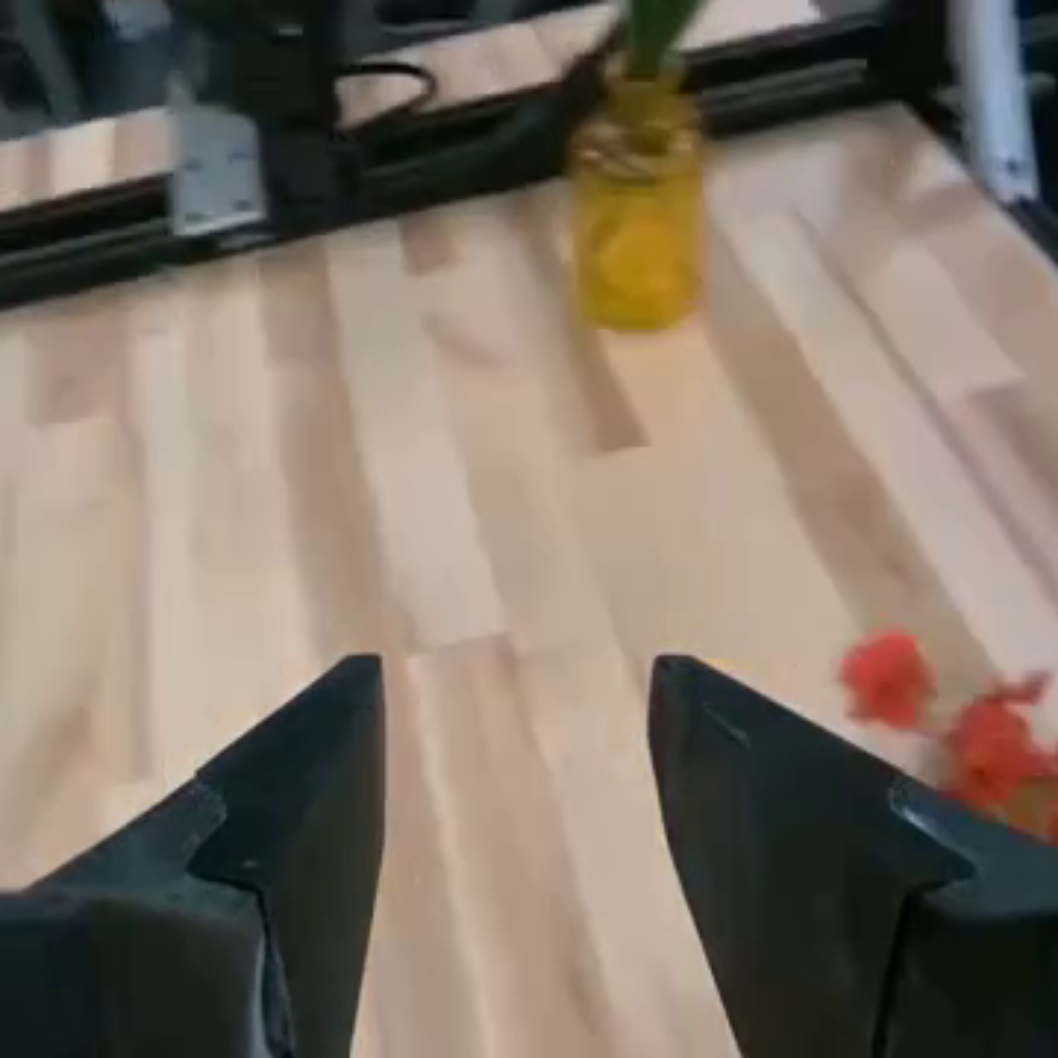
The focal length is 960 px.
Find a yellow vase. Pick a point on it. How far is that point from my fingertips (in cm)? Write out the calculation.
Where the fingertips would meet: pixel (518, 705), depth ≈ 11.0 cm
Yellow vase: pixel (633, 218), depth ≈ 44.8 cm
Ahead = object depth − fingertip depth = 44.8 − 11.0 = 33.8 cm
Right of the fingertips ≈ 8.6 cm
Down from the fingertips ≈ -17.0 cm
Straight-line distance = √(ahead² + right² + down²) = √(33.8² + 8.6² + (-17.0)²) = 38.8 cm
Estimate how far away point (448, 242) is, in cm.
54.9
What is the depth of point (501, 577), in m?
0.416
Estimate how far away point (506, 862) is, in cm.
34.6
